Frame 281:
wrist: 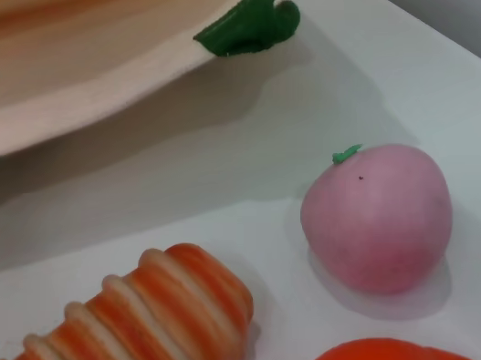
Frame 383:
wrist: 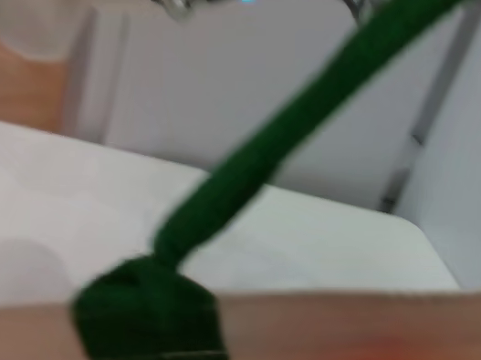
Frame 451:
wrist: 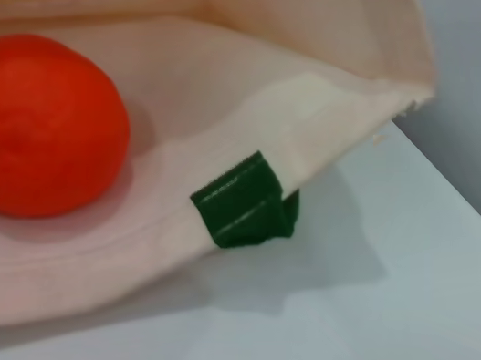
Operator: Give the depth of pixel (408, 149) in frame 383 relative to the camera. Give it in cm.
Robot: approx. 73.4 centimeters
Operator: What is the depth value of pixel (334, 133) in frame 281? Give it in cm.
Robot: approx. 31.9 centimeters
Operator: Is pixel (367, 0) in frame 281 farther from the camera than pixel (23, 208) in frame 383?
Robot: no
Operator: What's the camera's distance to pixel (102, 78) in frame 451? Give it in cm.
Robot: approx. 27.0 centimeters
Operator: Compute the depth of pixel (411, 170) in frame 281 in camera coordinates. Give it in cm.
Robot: approx. 21.4 centimeters
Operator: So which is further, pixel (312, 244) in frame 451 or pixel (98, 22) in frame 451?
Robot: pixel (98, 22) in frame 451
